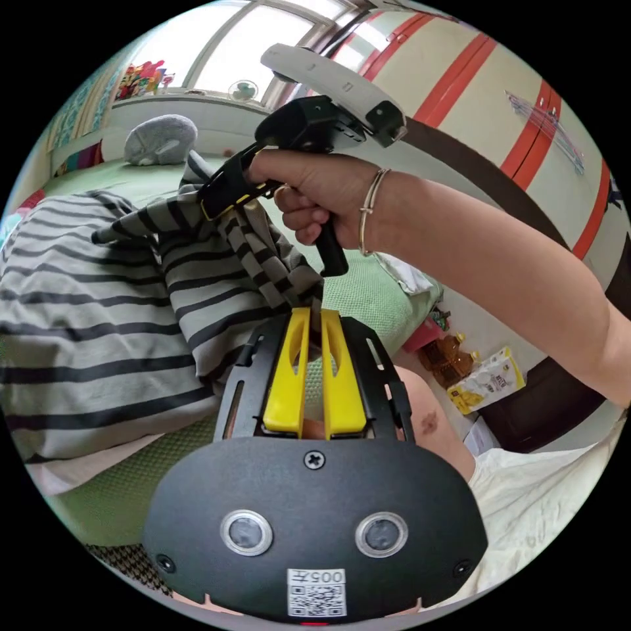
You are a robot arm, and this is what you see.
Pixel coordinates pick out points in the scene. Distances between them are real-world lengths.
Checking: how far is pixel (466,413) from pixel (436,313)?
94.4 centimetres
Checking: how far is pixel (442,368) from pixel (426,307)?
85.0 centimetres
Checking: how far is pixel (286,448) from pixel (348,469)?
2.0 centimetres
